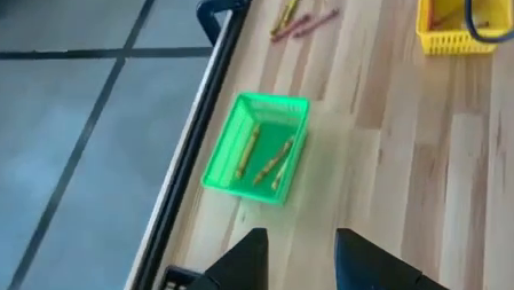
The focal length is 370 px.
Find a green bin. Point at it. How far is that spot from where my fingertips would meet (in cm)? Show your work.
Where the fingertips would meet: at (305, 247), depth ~ 11.0 cm
Green bin: at (277, 112), depth ~ 54.0 cm
Forward = object depth - fingertip depth = 54.0 - 11.0 = 43.0 cm
Right of the fingertips ~ -0.1 cm
Down from the fingertips ~ -12.1 cm
Total distance = sqrt(forward**2 + right**2 + down**2) = sqrt(43.0**2 + (-0.1)**2 + (-12.1)**2) = 44.7 cm
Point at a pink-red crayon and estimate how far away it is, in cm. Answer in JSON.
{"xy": [333, 13], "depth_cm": 63.0}
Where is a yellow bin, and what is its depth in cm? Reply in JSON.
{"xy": [443, 32], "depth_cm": 48.4}
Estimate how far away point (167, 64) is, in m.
2.026
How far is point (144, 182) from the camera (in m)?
1.723
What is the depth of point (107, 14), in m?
2.422
